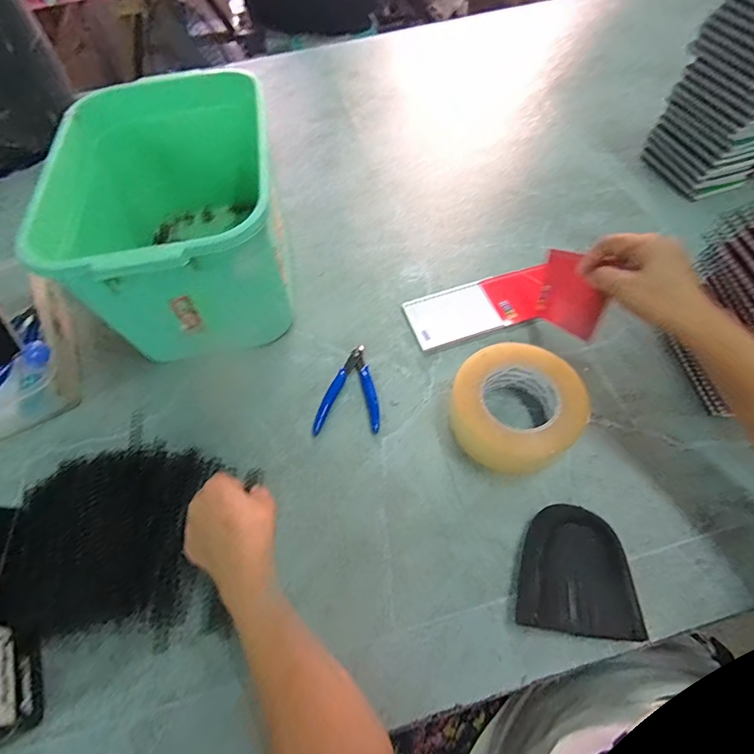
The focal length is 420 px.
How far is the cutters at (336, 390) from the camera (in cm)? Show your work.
Edges: (362, 346), (313, 437)
Physical span ≈ 12.3 cm
Span in pixels = √((362 - 313)² + (437 - 346)²) = 103 px
Depth = focal length · physical span / span in pixels = 420 · 12.3 / 103 = 50.2 cm
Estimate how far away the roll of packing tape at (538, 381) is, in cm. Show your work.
Edges: (448, 408), (591, 408)
Physical span ≈ 15.0 cm
Span in pixels = 591 - 448 = 143 px
Depth = focal length · physical span / span in pixels = 420 · 15.0 / 143 = 44.1 cm
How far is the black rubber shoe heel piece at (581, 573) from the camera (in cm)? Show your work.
Edges: (581, 507), (581, 637)
Physical span ≈ 11.8 cm
Span in pixels = 637 - 507 = 130 px
Depth = focal length · physical span / span in pixels = 420 · 11.8 / 130 = 38.1 cm
